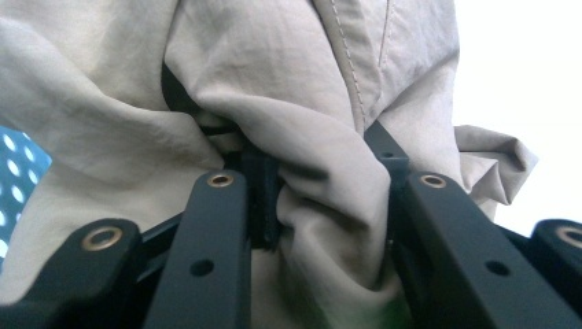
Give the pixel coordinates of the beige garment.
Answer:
(275,88)

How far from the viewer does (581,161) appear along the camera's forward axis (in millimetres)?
297
